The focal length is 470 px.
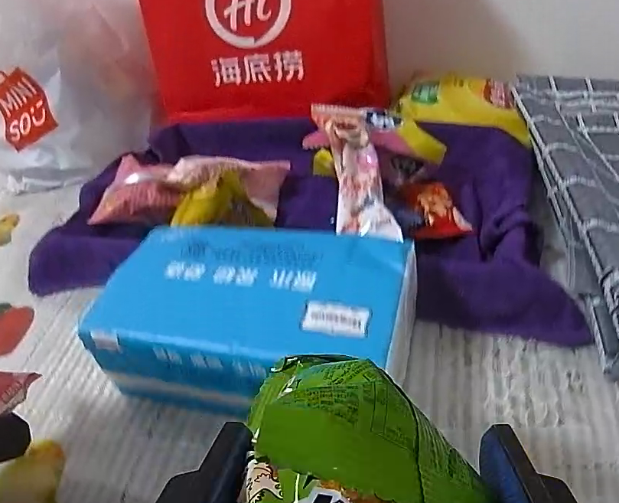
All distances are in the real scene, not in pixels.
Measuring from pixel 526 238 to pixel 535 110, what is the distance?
149 millimetres

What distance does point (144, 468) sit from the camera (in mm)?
206

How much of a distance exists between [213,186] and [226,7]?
216mm

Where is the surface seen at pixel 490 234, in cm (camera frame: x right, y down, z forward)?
(10.9, -1.2, 27.2)

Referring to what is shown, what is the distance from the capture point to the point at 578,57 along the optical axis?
441mm

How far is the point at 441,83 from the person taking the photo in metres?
0.446

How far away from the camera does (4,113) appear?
0.461m

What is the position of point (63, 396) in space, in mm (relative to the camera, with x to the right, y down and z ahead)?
(-153, 82, 251)

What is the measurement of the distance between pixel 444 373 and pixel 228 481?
0.167 meters

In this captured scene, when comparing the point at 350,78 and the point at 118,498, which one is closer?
the point at 118,498

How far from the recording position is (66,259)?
1.068 ft

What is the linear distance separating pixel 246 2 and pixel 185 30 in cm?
7.1

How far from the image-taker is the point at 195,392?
0.707 ft

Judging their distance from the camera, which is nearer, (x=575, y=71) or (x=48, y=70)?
(x=48, y=70)

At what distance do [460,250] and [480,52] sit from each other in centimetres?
30.3

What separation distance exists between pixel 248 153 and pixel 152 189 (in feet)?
0.440

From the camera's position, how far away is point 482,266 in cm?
23.7

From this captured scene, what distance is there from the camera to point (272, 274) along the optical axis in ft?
0.704

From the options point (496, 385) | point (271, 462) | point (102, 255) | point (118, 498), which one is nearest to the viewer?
point (271, 462)

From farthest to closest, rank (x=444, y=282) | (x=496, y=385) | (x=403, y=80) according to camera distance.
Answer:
(x=403, y=80) > (x=444, y=282) > (x=496, y=385)

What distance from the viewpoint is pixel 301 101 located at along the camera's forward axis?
434mm

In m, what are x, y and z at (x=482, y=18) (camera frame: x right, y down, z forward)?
(0.180, -0.263, 0.451)

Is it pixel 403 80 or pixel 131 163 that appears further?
pixel 403 80
